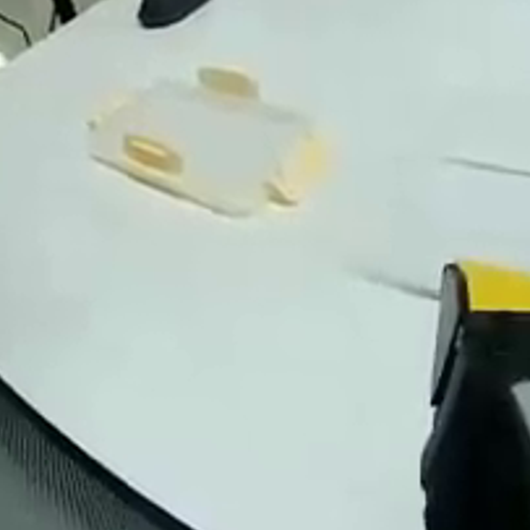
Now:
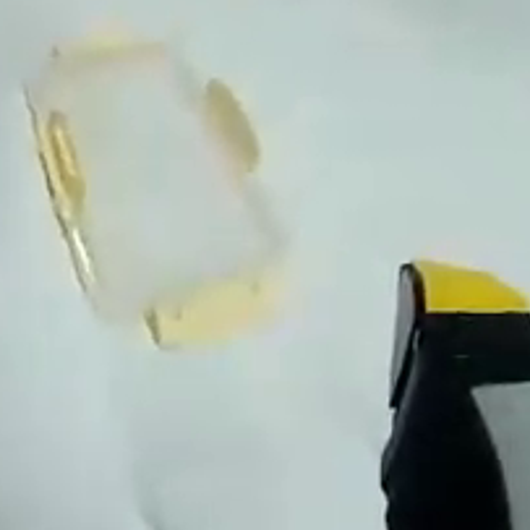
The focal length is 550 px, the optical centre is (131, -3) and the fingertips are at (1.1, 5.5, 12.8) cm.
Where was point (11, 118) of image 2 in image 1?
[93, 174]
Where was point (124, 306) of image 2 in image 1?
[248, 201]
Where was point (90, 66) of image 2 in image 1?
[120, 115]
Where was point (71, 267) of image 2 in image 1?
[199, 207]
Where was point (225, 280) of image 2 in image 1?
[292, 144]
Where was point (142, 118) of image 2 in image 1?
[173, 120]
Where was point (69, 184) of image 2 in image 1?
[165, 163]
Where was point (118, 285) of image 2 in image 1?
[237, 193]
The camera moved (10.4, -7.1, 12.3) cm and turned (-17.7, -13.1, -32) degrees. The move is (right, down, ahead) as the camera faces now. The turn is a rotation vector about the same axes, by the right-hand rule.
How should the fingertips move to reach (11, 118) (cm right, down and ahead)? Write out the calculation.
In image 1: (93, 174)
Lens distortion: small
Corrected for the turn = (93, 174) rotated by (17.7, 13.1, 32) degrees = (174, -5)
Disparity in x = 174 - 11 = 163 px
Pixels from centre = 174 - 131 = 43 px
Depth = (focal length · move right - pixels from centre · move ahead) / disparity = (550 · 10.4 - 43 · 12.3) / 163 = (5720 - 528.9) / 163 = 5191.1 / 163 = 31.8 cm
Right of the camera ≈ -7.1 cm
Down from the camera ≈ 7.2 cm
Offset = (right, down, depth) - fingertips = (-7.1, 7.2, 31.8) - (1.1, 5.5, 12.8) = (-8.2, 1.7, 19.0) cm
Would the fingertips close on that exact spot? no
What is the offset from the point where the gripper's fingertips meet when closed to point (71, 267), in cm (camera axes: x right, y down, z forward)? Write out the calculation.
In image 1: (199, 207)
Lens distortion: noticeable, but triangulation still works here
Corrected for the turn = (199, 207) rotated by (17.7, 13.1, 32) degrees = (243, 76)
Disparity in y = 76 - 267 = -191 px
Pixels from centre = 76 - (-3) = 79 px
Depth = (focal length · move down - pixels from centre · move ahead) / disparity = (550 · (-7.1) - 79 · 12.3) / (-191) = (-3905 - 971.7) / (-191) = -4876.7 / (-191) = 25.5 cm
Right of the camera ≈ -3.0 cm
Down from the camera ≈ 13.7 cm
Offset = (right, down, depth) - fingertips = (-3.0, 13.7, 25.5) - (1.1, 5.5, 12.8) = (-4.1, 8.2, 12.7) cm
Would the fingertips close on that exact spot? no
